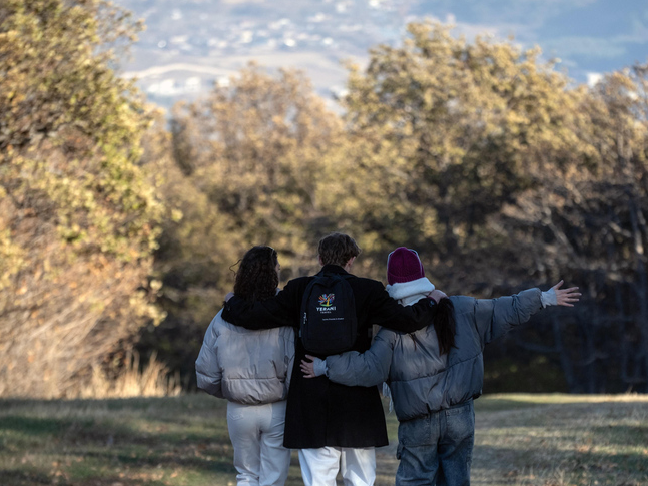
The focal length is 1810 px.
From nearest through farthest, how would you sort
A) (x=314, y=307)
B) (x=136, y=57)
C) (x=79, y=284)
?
(x=314, y=307)
(x=136, y=57)
(x=79, y=284)

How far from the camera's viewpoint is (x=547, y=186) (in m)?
61.9

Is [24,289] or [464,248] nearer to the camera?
[24,289]

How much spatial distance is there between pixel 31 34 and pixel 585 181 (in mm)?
34874

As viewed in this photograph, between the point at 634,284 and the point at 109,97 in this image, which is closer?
the point at 109,97

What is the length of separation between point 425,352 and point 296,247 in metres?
66.5

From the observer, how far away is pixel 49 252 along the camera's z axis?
3876 cm

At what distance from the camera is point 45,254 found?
3845 cm

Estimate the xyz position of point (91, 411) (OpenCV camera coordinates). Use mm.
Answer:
(-3394, 2458, 26434)

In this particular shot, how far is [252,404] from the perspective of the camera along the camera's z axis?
1183cm

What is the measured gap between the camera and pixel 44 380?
4199cm

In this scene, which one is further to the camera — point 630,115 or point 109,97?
point 630,115

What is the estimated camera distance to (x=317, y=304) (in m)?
10.9

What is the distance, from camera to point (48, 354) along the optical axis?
139 ft

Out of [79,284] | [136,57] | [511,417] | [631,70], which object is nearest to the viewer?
[511,417]

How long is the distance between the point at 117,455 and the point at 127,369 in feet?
77.4

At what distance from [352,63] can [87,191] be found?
45.4 m

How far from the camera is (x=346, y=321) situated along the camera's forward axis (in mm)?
10812

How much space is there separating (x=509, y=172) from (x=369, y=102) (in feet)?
23.4

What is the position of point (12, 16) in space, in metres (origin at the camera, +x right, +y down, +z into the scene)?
(-4.84, -3.52, 28.13)

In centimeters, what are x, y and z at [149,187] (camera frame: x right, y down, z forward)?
(-315, -100, 3273)

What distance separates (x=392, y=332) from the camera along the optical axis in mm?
11175

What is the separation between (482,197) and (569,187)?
10.4 m
